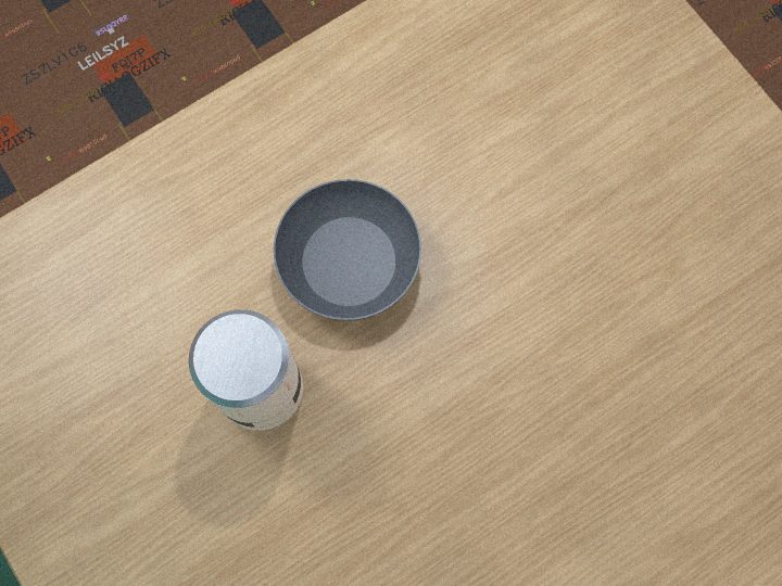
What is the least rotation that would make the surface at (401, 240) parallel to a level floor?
about 49 degrees
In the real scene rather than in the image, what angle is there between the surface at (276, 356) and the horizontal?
about 2 degrees
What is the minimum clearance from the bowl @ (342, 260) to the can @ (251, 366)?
about 3.3 centimeters
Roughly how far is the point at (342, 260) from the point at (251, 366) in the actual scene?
about 16.8 centimeters
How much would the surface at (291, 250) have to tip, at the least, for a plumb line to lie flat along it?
about 39 degrees
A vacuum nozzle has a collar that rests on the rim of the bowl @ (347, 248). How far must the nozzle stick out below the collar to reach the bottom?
about 3.3 centimeters
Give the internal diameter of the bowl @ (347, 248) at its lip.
about 11.1 centimeters
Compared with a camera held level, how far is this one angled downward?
about 74 degrees
